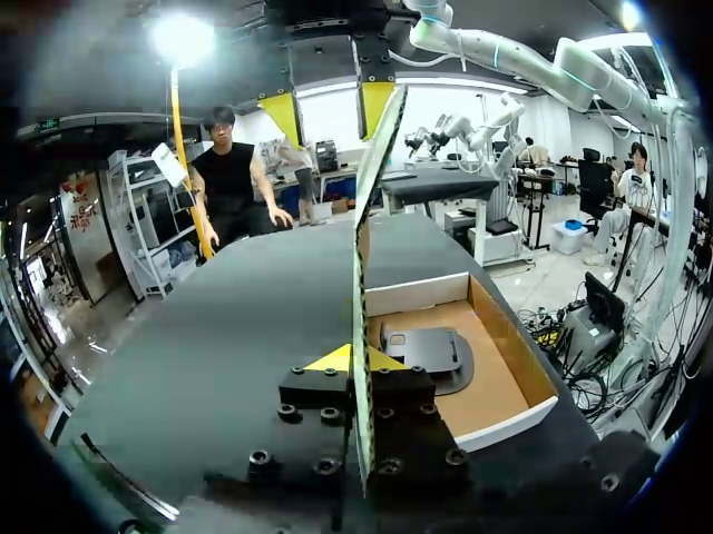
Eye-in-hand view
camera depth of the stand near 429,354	0.188 m
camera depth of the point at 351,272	0.408 m
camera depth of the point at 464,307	0.267 m
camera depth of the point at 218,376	0.217 m
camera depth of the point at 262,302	0.360 m
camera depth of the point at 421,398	0.072 m
